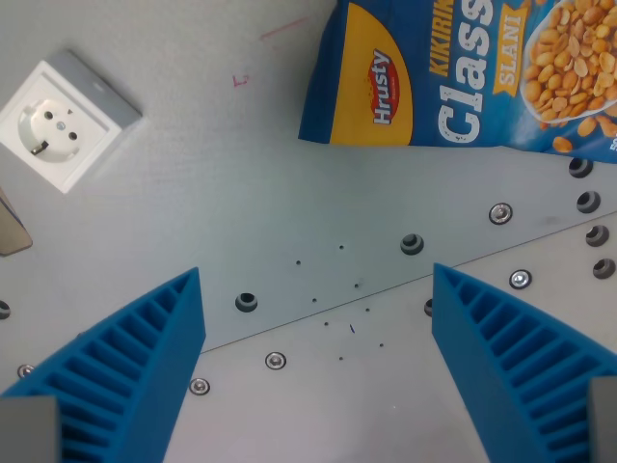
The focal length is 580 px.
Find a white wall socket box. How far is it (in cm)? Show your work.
Position in the image: (63, 116)
Edges: (26, 162), (99, 79)
Span in the image = √((99 − 26)² + (162 − 79)²) = 111 px
True span ≈ 7.3 cm
Depth = focal length × true span ÷ span in the image = 580 × 7.3 ÷ 111 = 38.1 cm
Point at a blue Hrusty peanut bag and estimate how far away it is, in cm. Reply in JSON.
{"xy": [463, 72], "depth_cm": 37.8}
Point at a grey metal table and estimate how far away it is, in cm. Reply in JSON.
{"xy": [222, 193], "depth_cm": 43.6}
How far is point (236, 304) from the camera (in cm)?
47.3
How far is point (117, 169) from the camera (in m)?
0.427
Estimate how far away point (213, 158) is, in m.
0.426
